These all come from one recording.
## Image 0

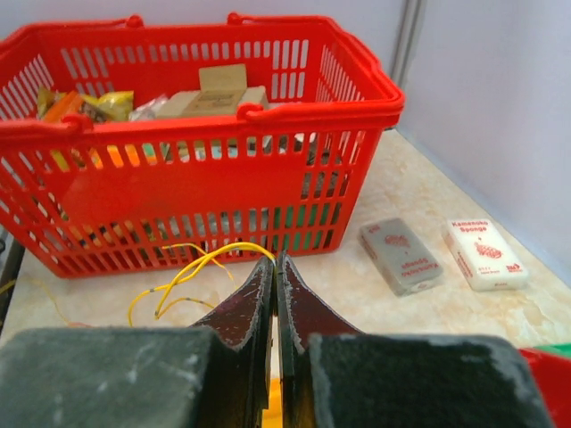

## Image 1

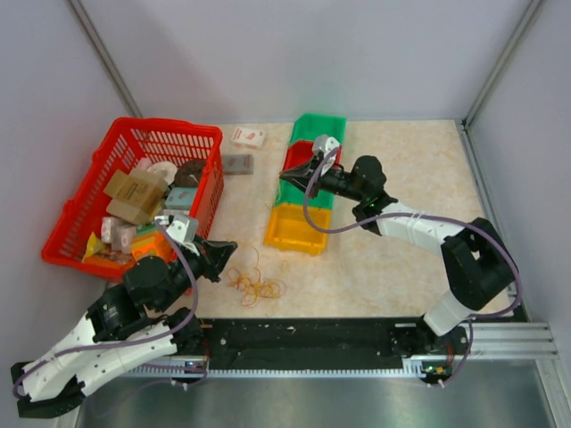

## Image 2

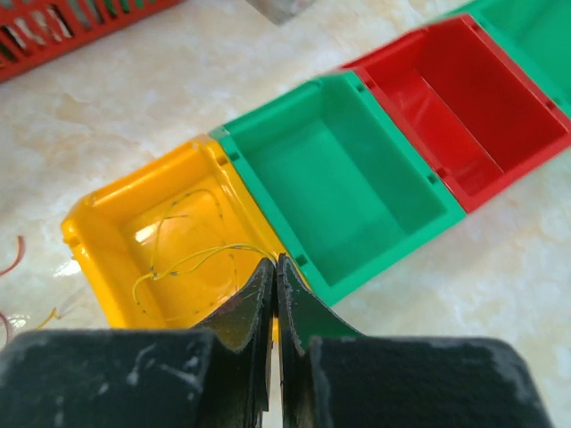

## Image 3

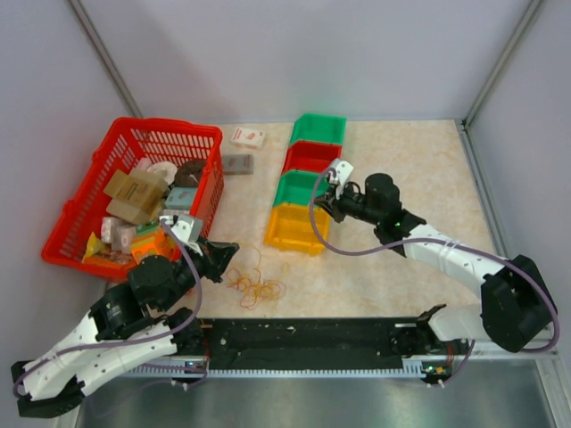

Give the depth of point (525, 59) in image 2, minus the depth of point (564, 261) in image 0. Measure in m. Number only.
-0.102
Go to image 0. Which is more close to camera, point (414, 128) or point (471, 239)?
point (471, 239)
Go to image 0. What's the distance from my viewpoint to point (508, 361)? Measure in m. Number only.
0.033
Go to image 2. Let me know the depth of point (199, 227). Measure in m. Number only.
0.313
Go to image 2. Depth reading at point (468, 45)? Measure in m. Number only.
0.302
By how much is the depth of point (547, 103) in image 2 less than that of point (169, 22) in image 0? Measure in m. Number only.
0.280
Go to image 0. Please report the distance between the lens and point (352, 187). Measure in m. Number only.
0.401
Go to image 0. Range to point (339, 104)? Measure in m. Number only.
0.312
